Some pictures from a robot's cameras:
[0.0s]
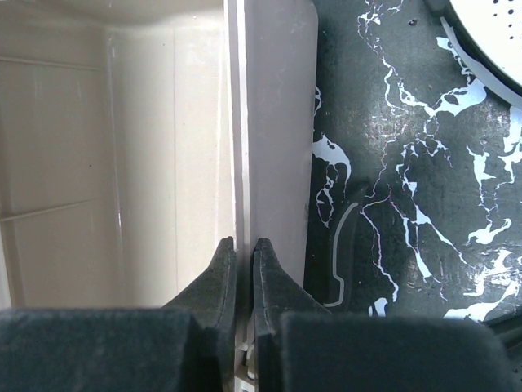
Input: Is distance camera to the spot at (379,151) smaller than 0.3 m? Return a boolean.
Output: True
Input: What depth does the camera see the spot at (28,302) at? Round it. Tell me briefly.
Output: It's about 0.22 m away.
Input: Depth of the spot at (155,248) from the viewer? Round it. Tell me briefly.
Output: I'd say 0.28 m.
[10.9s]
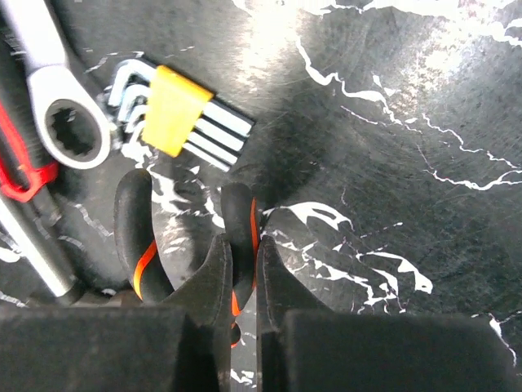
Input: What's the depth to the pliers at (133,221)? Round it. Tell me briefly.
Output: 0.13 m from the camera.
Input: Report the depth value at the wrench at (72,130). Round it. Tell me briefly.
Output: It's 0.16 m away.
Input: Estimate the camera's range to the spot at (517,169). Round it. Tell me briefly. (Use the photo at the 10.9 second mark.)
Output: 0.14 m from the camera.
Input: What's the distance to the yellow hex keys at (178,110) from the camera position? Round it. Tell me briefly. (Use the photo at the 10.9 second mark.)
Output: I'd say 0.14 m.
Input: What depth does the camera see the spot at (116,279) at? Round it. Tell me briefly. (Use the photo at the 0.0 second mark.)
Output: About 0.28 m.
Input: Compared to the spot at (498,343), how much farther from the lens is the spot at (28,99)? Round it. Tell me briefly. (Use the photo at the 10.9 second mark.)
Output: Depth difference is 0.12 m.
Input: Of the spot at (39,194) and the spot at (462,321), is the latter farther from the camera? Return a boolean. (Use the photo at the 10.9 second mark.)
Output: False
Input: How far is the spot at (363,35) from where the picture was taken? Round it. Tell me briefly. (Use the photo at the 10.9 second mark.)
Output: Roughly 0.13 m.
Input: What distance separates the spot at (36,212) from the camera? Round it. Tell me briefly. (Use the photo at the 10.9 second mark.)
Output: The spot at (36,212) sits about 0.17 m away.
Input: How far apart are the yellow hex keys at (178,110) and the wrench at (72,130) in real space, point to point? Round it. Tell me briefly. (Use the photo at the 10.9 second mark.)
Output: 0.06 m
